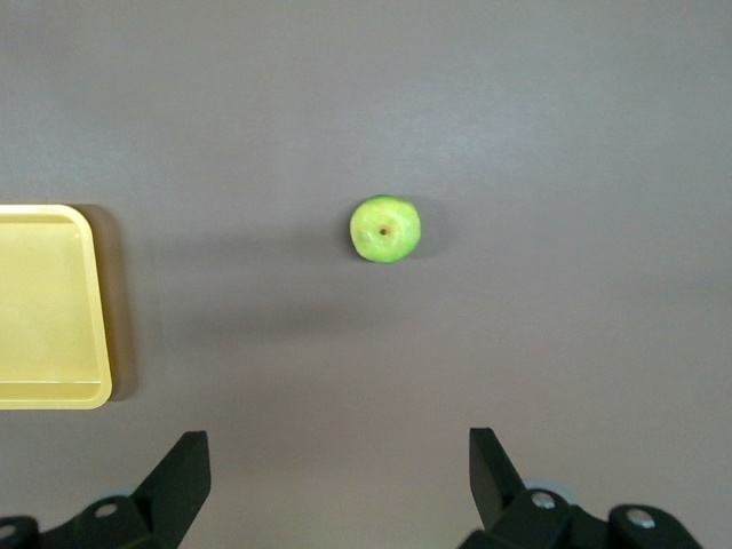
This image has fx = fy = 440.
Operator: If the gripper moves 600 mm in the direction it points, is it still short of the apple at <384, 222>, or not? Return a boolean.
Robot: False
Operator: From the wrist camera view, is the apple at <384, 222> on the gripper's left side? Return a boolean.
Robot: False
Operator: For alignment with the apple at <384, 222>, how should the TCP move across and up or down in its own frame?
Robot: Right 31 mm, up 81 mm
